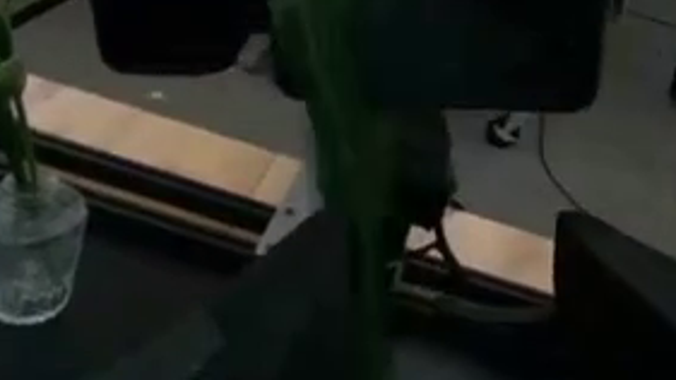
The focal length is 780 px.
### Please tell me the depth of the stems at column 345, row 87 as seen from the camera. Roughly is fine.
The depth is 114 millimeters.

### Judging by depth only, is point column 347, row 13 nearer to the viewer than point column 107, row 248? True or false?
true

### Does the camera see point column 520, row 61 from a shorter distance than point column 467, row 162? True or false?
true

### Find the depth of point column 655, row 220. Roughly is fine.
About 2509 millimeters from the camera.

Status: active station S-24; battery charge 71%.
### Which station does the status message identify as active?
Station S-24

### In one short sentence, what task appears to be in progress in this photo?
The task appears to involve placing or arranging green plant stems in a clear vessel.

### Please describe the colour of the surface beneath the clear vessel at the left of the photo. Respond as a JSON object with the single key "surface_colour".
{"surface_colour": "black"}

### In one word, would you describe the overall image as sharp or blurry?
Blurry

